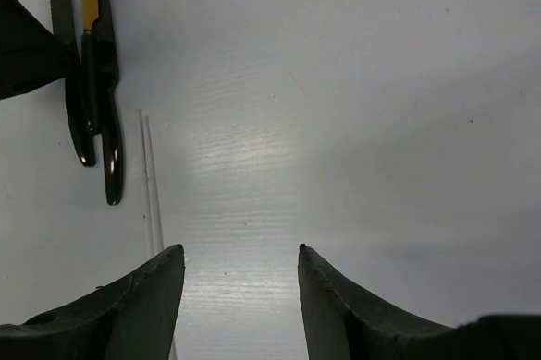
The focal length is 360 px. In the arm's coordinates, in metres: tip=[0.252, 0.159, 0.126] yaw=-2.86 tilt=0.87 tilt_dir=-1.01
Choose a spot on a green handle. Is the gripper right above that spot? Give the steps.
Green handle: pixel (88, 41)
Where the gripper would land: (298, 228)
Offset right in the picture: about -0.170 m
Offset up in the picture: about 0.149 m
Picture right, in the arm's axes = (cos(yaw), sin(yaw)) = (cos(-2.86), sin(-2.86)) = (-0.961, -0.278)
Picture up, in the arm's axes = (-sin(yaw), cos(yaw)) = (0.278, -0.961)
Move = offset right * picture right + offset up * picture up = -0.170 * (-0.961, -0.278) + 0.149 * (0.278, -0.961) = (0.205, -0.096) m
Target = tip + move = (0.252, 0.159) + (0.205, -0.096) = (0.457, 0.063) m
Length of the move = sqrt(0.205^2 + (-0.096)^2) = 0.226 m
Lined up (within 0.02 m)? 0.226 >= 0.02, so no
